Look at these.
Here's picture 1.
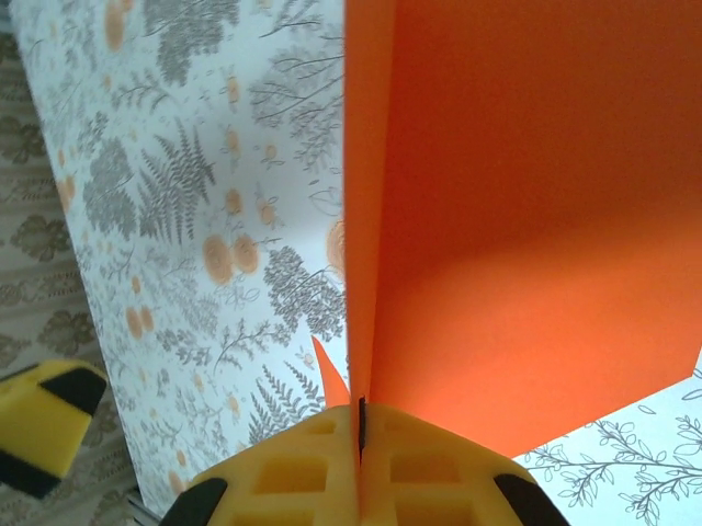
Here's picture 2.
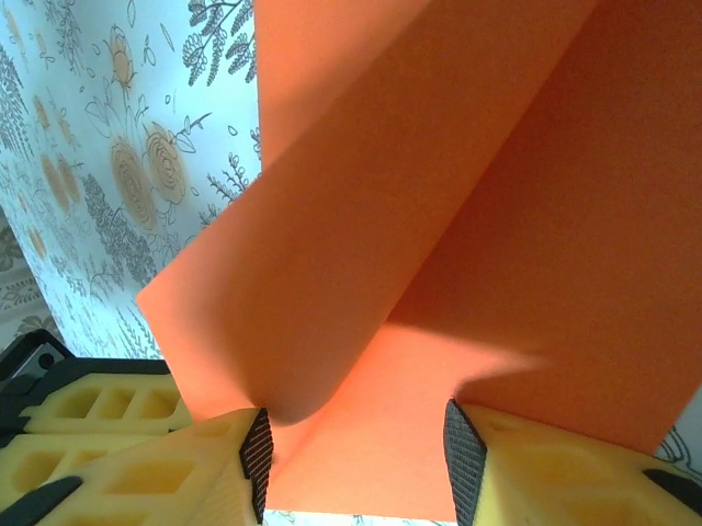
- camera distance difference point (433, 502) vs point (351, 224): 37 mm
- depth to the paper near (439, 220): 74 mm
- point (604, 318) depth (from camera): 65 mm
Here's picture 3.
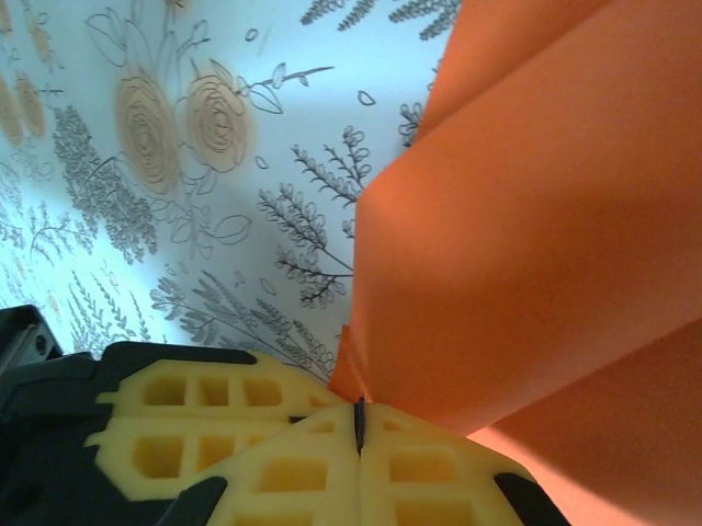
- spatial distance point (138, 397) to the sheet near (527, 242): 92 mm
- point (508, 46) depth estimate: 66 mm
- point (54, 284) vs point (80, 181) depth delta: 83 mm
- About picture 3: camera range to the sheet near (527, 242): 69 mm
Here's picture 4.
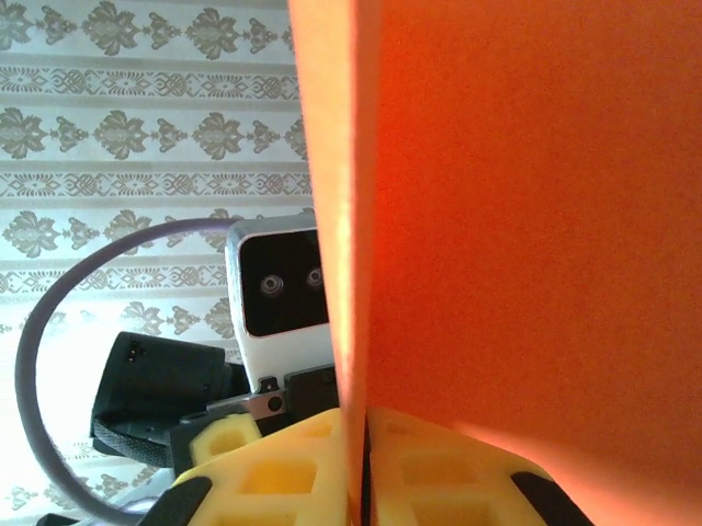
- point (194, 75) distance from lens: 599 mm
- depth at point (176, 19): 581 mm
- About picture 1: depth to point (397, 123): 182 mm
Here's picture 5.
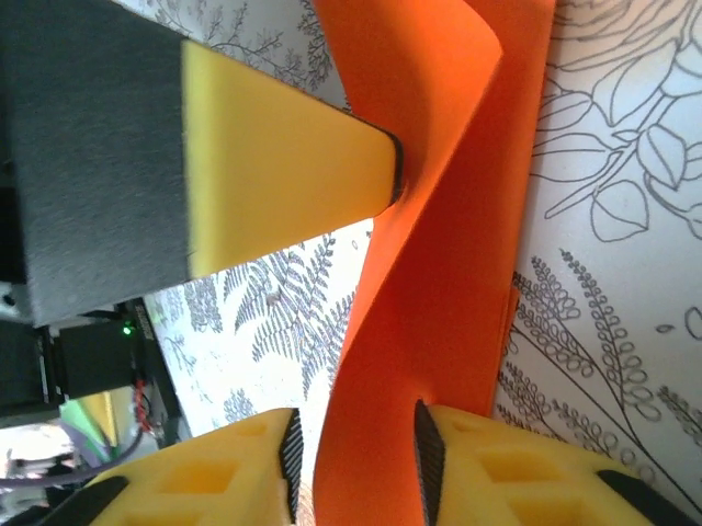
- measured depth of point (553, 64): 72 mm
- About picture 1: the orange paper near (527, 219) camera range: 169 mm
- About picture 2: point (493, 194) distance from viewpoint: 70 mm
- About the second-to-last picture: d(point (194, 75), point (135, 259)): 279 mm
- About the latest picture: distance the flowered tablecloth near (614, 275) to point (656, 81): 29 mm
